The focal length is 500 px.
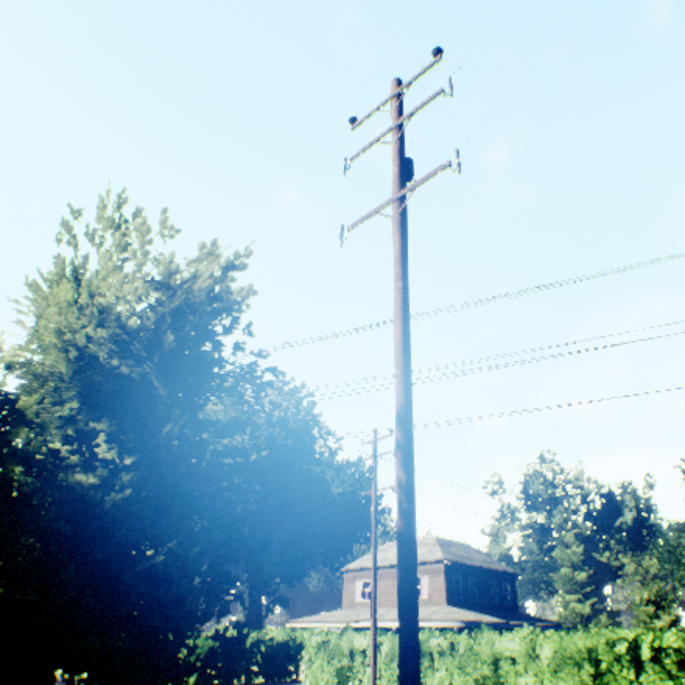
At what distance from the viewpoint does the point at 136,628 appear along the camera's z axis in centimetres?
426

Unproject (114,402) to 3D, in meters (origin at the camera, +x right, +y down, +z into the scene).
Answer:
(-2.27, 0.63, 5.07)

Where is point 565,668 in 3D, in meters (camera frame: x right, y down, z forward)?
(7.46, 10.94, 15.34)

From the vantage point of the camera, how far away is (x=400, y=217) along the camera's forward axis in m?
7.82

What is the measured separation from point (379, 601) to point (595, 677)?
24.0 m

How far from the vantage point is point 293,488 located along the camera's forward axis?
66009 millimetres

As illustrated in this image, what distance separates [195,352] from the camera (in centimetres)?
536

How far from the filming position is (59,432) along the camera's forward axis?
5324mm

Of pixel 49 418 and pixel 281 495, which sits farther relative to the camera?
pixel 281 495

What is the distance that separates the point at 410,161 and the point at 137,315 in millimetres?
5339

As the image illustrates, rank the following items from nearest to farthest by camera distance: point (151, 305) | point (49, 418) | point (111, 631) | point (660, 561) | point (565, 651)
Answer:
point (49, 418) < point (111, 631) < point (151, 305) < point (565, 651) < point (660, 561)

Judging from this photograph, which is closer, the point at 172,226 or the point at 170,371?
the point at 172,226

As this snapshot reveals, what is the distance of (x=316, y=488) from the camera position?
61346mm

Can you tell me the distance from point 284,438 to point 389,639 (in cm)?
4600

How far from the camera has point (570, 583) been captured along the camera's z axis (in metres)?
68.1

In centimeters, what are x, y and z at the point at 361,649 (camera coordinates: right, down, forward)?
(90, 1439, 2193)

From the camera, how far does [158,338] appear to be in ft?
15.4

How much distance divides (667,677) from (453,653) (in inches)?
297

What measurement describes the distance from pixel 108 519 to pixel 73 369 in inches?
53.0

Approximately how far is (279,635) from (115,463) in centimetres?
3666

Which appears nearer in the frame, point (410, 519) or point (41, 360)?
point (41, 360)

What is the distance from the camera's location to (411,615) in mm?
4884

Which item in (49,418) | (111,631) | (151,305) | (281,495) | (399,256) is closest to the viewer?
(49,418)
